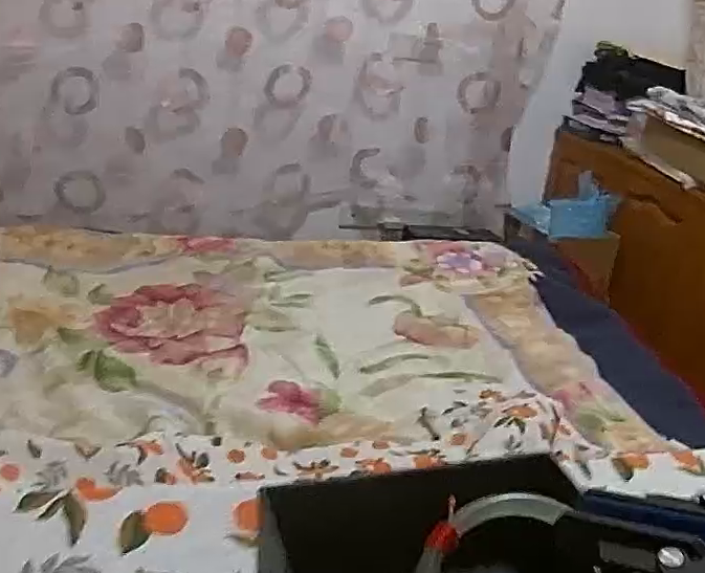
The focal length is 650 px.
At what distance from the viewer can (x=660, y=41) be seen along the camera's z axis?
7.040 ft

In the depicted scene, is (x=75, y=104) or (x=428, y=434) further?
(x=75, y=104)

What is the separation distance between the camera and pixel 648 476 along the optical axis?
353 millimetres

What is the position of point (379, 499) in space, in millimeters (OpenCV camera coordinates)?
(11, 82, 240)

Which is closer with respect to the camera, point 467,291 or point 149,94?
point 467,291

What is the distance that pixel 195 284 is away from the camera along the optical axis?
118.3cm

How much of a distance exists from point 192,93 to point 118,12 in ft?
1.16

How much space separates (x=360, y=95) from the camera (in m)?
2.03

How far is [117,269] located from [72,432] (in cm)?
52.3

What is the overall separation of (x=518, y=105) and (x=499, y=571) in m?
2.08

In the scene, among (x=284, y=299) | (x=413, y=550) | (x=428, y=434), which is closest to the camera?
(x=413, y=550)

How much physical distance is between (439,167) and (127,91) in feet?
3.40

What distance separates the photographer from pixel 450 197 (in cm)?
218.3

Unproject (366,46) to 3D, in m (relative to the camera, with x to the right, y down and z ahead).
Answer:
(0.045, -0.776, 1.971)

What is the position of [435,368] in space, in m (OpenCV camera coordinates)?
(0.130, 0.127, 1.006)

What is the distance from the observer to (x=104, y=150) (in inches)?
73.70

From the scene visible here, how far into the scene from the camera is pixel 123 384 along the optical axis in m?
0.85

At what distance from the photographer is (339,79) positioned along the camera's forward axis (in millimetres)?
1999

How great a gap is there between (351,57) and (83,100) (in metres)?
0.83

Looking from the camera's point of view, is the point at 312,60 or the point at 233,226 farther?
the point at 233,226

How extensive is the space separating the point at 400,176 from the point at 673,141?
0.90 meters

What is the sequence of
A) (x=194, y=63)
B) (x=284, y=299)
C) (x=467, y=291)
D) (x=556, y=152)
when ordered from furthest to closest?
(x=556, y=152), (x=194, y=63), (x=467, y=291), (x=284, y=299)

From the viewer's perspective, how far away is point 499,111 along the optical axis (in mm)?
2130
